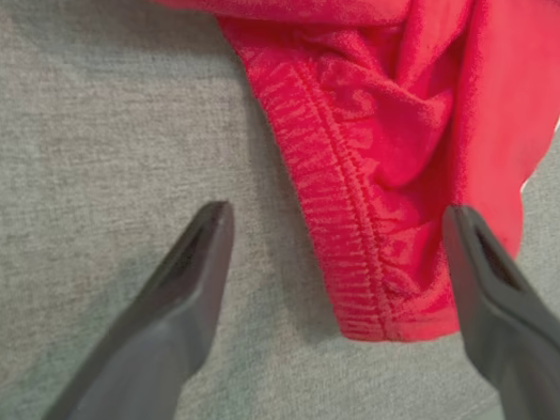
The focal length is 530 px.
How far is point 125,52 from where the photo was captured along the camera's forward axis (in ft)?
0.438

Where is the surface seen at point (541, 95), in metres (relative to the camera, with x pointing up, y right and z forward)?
(0.043, 0.099, 0.185)

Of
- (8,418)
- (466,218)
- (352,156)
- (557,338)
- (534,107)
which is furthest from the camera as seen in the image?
(534,107)

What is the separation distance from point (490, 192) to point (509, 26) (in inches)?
2.42

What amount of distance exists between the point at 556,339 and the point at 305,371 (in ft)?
0.328

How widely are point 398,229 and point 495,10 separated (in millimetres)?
74

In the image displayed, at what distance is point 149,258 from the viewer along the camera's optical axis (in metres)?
0.134

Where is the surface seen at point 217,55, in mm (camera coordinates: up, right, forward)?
(45, -17, 147)

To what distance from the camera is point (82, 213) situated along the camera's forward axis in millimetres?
126

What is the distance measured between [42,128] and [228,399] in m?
0.085

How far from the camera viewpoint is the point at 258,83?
14.6cm

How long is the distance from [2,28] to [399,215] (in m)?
0.106

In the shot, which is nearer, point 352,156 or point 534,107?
point 352,156

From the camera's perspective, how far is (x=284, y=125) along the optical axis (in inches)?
5.67

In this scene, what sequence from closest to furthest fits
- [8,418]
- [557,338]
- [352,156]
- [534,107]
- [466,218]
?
[557,338] → [466,218] → [8,418] → [352,156] → [534,107]

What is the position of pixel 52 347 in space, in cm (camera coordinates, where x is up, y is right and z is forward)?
(-3.1, -5.0, 12.1)

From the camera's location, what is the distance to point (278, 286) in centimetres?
15.4

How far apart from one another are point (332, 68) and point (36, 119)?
0.242 ft

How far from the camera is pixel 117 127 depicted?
0.430 ft

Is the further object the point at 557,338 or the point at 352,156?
the point at 352,156

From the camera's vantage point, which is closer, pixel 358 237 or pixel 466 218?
pixel 466 218

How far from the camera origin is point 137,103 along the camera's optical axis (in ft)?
0.441

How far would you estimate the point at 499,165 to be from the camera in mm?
156
